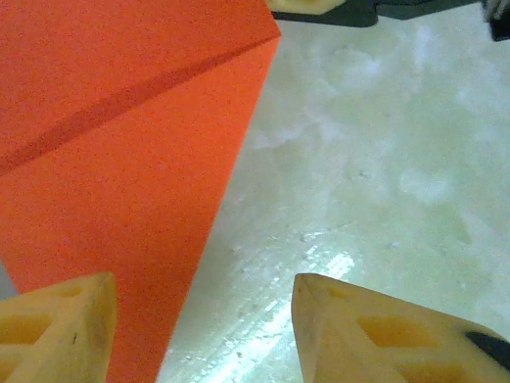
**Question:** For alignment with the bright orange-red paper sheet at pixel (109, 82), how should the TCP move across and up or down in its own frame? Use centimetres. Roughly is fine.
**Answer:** 3 centimetres left / 4 centimetres up

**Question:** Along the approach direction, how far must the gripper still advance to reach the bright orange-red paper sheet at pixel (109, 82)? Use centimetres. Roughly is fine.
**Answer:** 4 centimetres

